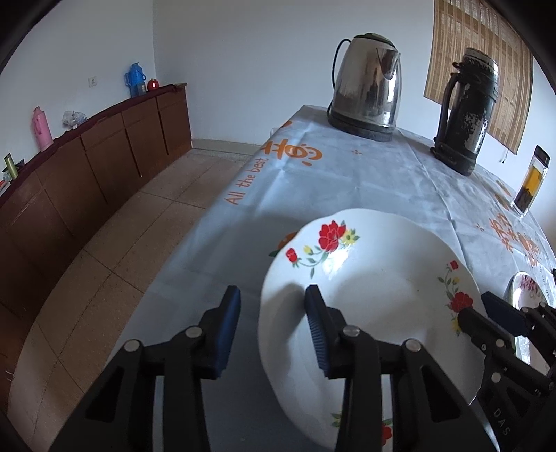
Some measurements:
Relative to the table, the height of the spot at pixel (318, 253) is 2.1 cm.
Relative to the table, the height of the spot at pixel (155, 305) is 0.0 cm.
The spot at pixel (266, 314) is 2.9 cm above the table.
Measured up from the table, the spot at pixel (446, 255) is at 2.8 cm.
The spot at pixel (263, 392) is 0.0 cm above the table.
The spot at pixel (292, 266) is 2.6 cm above the table.
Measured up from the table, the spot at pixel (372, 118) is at 4.4 cm.
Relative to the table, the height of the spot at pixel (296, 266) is 2.4 cm.
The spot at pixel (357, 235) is 2.0 cm above the table.
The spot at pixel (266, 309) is 3.0 cm above the table.
